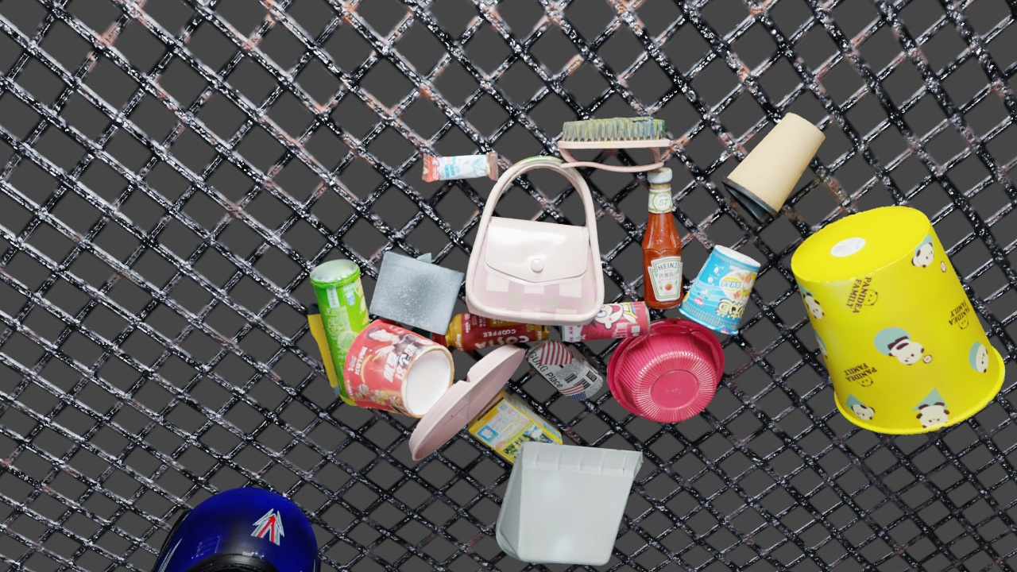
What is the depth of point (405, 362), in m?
1.008
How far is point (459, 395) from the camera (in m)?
1.068
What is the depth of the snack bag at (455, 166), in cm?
100.1
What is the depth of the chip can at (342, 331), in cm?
108.5
